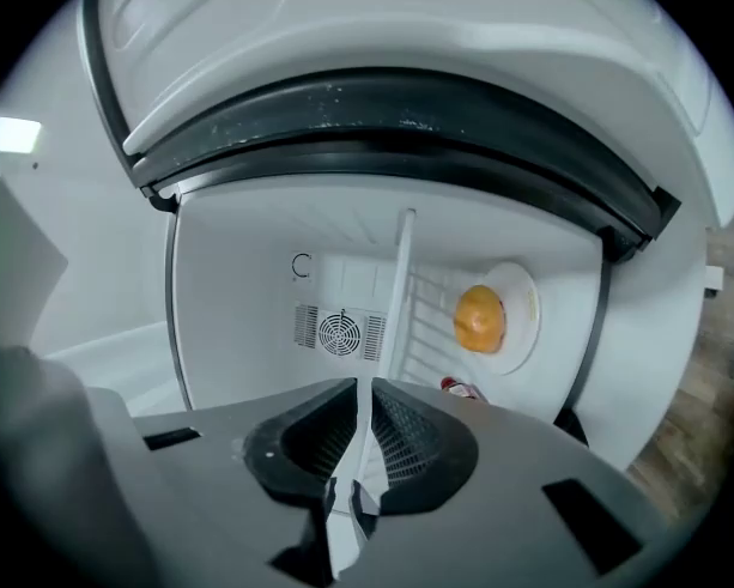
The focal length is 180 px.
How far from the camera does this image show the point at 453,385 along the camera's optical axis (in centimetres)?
25.6

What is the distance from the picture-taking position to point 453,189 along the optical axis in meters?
0.10

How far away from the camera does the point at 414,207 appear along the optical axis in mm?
124

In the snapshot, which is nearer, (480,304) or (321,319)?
(480,304)

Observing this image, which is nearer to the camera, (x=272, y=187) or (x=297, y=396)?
(x=297, y=396)

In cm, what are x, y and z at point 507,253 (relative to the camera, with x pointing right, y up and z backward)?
(16.4, 4.7, -17.8)

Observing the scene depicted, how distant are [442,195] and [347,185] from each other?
2.44 inches

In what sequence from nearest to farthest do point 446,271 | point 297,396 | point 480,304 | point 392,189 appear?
point 297,396
point 392,189
point 480,304
point 446,271

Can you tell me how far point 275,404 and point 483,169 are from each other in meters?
0.15

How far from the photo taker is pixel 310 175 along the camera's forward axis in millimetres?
108

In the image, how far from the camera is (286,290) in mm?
344

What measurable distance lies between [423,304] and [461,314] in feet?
0.30

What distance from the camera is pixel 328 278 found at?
332 millimetres

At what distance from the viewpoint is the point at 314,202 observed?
0.451ft

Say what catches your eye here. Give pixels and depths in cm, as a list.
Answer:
- white round plate (526, 303): 16.7 cm
- orange round fruit (480, 319): 19.9 cm

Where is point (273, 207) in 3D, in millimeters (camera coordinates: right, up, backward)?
(-90, 83, -151)

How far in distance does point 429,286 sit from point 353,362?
0.20 metres

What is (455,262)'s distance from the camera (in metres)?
0.27
